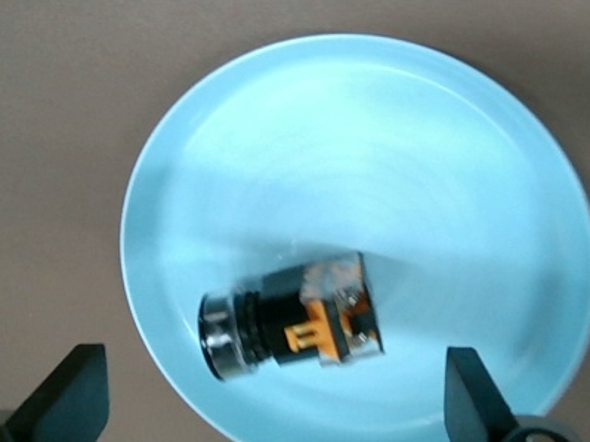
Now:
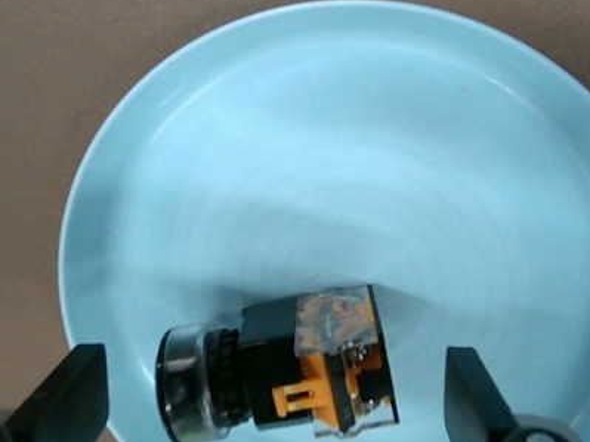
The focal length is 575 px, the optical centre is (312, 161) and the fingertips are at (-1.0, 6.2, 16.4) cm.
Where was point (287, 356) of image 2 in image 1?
[296, 306]
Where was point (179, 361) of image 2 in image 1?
[215, 315]
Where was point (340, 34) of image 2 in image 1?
[324, 60]
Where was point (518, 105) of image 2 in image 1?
[465, 107]
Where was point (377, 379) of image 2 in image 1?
[365, 319]
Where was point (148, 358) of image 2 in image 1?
[192, 313]
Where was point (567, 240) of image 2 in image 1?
[512, 211]
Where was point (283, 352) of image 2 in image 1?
[292, 303]
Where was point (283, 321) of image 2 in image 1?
[292, 283]
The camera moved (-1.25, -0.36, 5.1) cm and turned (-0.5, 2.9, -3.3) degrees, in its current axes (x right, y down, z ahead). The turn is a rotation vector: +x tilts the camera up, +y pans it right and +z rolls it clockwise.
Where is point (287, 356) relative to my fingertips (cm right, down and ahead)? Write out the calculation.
In image 1: (296, 306)
Lens distortion: small
Corrected for the turn = (296, 306) rotated by (0.5, -2.9, 3.3) degrees = (259, 299)
Disparity in y = 299 - 356 = -57 px
Pixels from centre = 299 - 161 = 138 px
Depth = (focal length * move down - pixels from centre * move ahead) / disparity = (575 * (-0.36) - 138 * 5.1) / (-57) = (-207 - 703.8) / (-57) = -910.8 / (-57) = 16.0 cm
Right of the camera = (x - centre x) * depth / focal length = (287 - 312) * 16.0 / 575 = -0.7 cm
Down from the camera = (y - centre y) * depth / focal length = (356 - 161) * 16.0 / 575 = 5.4 cm
From the fingertips = (right, down, depth) - fingertips = (-0.7, 5.4, 16.0) - (-1.0, 6.2, 16.4) = (0.3, -0.8, -0.4) cm
Between the fingers? yes
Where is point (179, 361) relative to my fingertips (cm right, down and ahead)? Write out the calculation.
In image 1: (215, 315)
Lens distortion: small
Corrected for the turn = (215, 315) rotated by (0.5, -2.9, 3.3) degrees = (176, 304)
Disparity in y = 304 - 361 = -57 px
Pixels from centre = 304 - 161 = 143 px
Depth = (focal length * move down - pixels from centre * move ahead) / disparity = (575 * (-0.36) - 143 * 5.1) / (-57) = (-207 - 729.3) / (-57) = -936.3 / (-57) = 16.4 cm
Right of the camera = (x - centre x) * depth / focal length = (179 - 312) * 16.4 / 575 = -3.8 cm
Down from the camera = (y - centre y) * depth / focal length = (361 - 161) * 16.4 / 575 = 5.7 cm
From the fingertips = (right, down, depth) - fingertips = (-3.8, 5.7, 16.4) - (-1.0, 6.2, 16.4) = (-2.8, -0.5, 0.0) cm
Between the fingers? maybe
